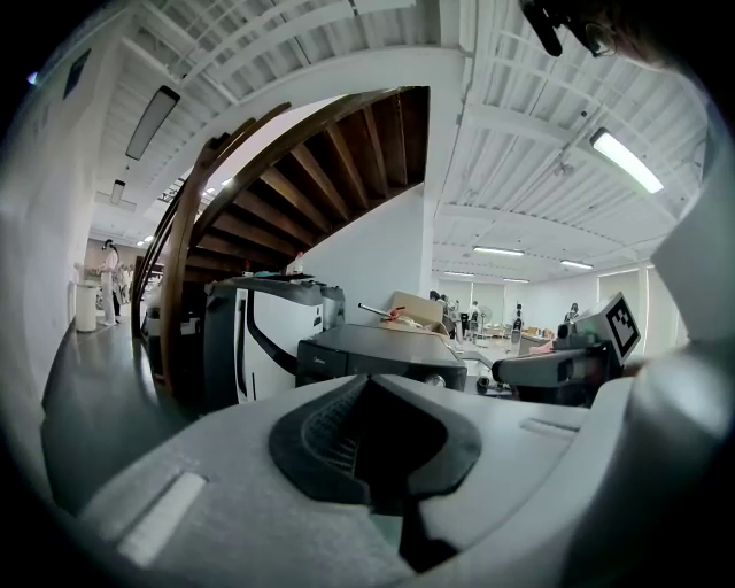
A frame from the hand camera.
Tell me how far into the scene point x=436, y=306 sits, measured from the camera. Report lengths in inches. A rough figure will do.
It's roughly 75 in from the lens.
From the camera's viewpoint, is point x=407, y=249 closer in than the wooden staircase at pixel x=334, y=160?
no
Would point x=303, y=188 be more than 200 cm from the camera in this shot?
no
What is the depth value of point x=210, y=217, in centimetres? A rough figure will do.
Somewhere near 101 cm.
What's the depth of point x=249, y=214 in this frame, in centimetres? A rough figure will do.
Depth: 126 cm.
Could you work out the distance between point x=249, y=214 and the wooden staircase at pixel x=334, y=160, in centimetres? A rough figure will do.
They're about 85 cm apart.
